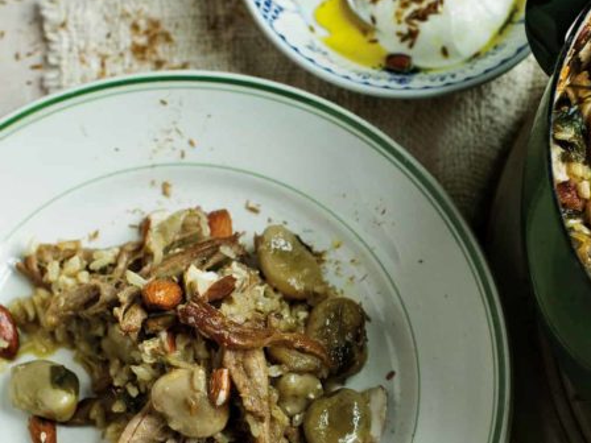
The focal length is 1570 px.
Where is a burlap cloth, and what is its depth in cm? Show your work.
Location: (244, 49)
Edge pixels: (42, 9), (509, 140)
Size in the image = sqrt((509 - 42)^2 + (140 - 9)^2) = 485 px
Real size ≈ 24.0 cm
Distance = focal length * real size / size in the image = 1570 * 24.0 / 485 = 77.7 cm
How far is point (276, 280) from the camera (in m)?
0.692
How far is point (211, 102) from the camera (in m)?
0.718
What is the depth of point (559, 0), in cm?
62.6
